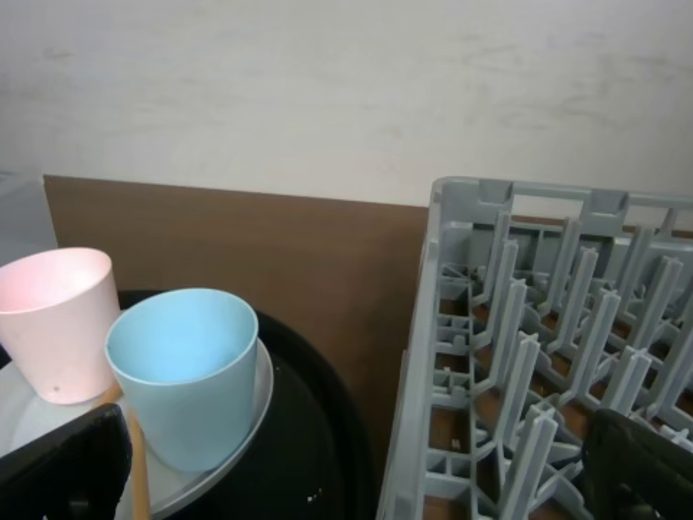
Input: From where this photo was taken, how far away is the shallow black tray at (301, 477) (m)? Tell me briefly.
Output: It's 0.268 metres away.
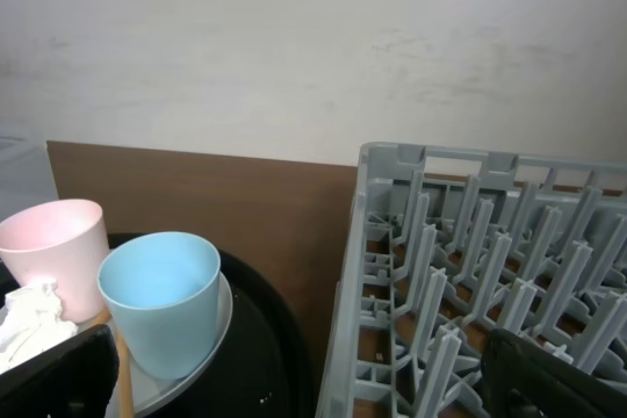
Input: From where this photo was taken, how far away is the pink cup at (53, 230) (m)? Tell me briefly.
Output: It's 0.315 metres away.
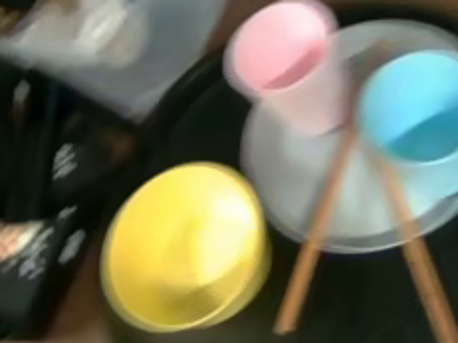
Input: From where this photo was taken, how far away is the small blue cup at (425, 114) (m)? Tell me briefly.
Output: It's 0.430 metres away.
